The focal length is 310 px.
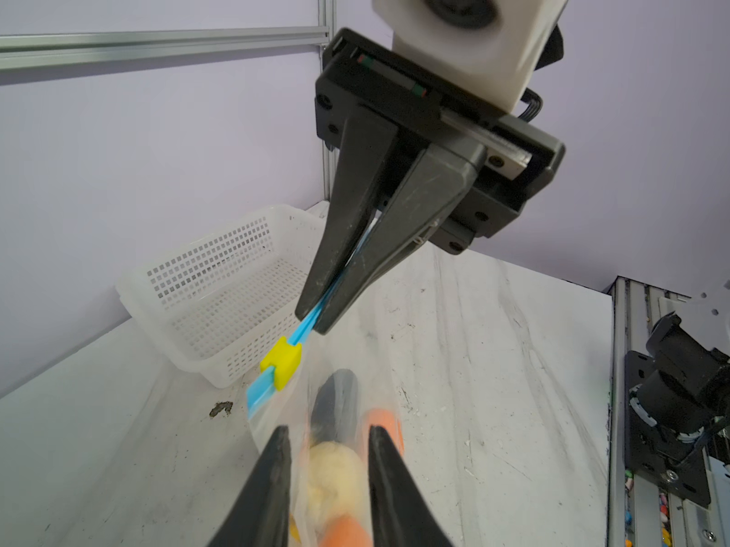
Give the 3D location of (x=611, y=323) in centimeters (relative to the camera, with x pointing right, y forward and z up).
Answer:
(42.6, 58.9, -8.2)

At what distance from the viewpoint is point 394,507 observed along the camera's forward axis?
66 millimetres

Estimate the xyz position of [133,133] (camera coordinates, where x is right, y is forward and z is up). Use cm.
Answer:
(-37.4, 45.6, 21.1)

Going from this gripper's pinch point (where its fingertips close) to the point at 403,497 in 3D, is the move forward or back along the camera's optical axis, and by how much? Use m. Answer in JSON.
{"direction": "back", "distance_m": 0.026}

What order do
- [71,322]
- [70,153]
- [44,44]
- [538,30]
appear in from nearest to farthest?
[538,30], [44,44], [70,153], [71,322]

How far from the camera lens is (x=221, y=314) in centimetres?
53.8

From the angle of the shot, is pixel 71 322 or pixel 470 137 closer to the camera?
pixel 470 137

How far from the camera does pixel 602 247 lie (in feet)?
2.24

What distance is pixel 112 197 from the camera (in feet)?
1.51

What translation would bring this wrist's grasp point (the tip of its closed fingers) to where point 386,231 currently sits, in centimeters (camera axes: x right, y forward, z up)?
(1.9, 2.3, 6.4)

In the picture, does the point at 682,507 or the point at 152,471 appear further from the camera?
the point at 682,507

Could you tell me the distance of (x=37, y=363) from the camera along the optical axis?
1.448 feet

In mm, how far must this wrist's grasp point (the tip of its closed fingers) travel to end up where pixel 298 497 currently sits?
142

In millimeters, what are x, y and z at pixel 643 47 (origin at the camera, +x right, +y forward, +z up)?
(431, 526, 330)

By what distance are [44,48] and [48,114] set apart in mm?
73

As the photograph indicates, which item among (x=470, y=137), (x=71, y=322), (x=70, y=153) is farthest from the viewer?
(x=71, y=322)

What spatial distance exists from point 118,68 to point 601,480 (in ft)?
2.66

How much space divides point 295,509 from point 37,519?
34.7 centimetres

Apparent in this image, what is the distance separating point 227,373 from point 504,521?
14.15 inches

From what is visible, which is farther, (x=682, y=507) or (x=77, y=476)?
(x=682, y=507)

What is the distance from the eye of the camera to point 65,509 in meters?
0.31

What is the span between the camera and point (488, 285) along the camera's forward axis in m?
0.65

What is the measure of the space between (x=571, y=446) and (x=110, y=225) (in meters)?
0.74

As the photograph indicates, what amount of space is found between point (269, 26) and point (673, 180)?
785 mm

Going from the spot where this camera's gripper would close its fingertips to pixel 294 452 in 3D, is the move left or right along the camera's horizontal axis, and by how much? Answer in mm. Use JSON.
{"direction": "left", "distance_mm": 42}

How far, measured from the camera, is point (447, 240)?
0.17 m

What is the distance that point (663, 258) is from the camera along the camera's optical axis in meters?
0.65
